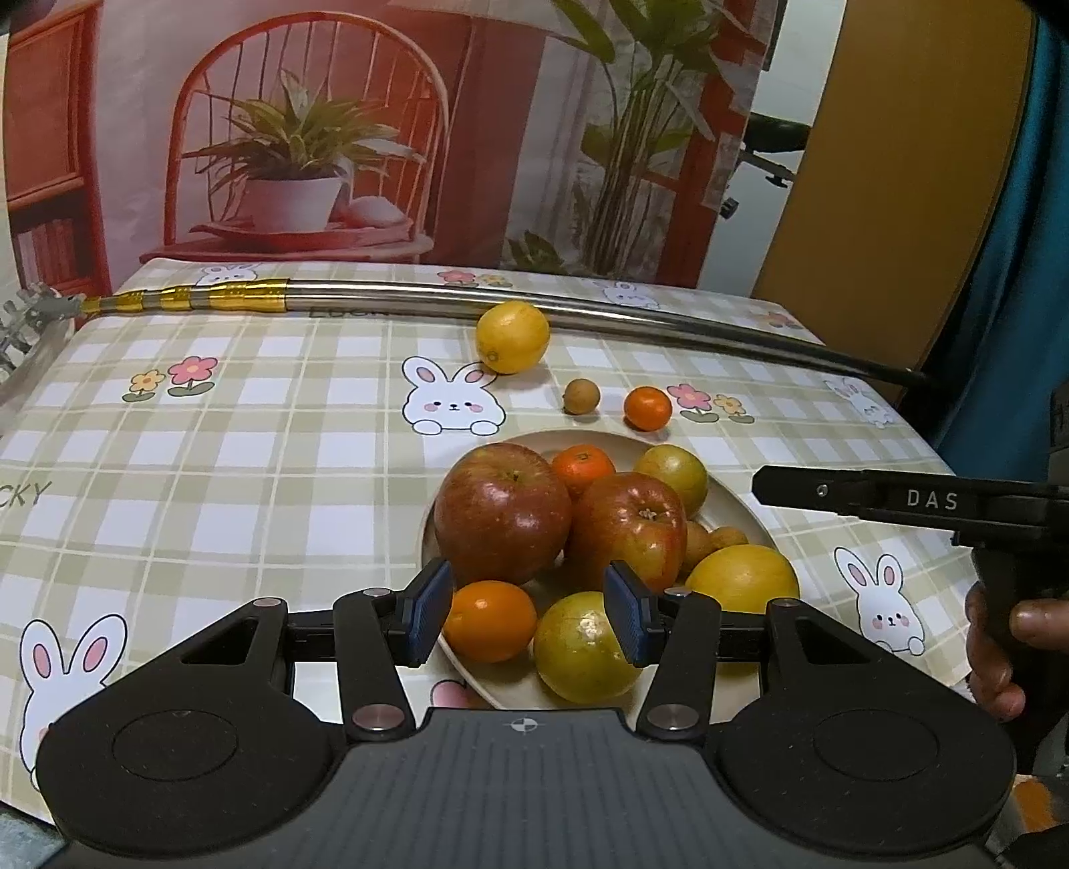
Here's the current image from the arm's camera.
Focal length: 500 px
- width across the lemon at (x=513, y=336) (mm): 59
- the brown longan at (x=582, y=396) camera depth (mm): 356
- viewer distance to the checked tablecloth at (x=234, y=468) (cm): 26.1
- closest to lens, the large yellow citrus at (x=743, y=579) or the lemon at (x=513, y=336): large yellow citrus
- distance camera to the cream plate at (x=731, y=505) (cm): 28.5
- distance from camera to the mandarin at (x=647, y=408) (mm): 354
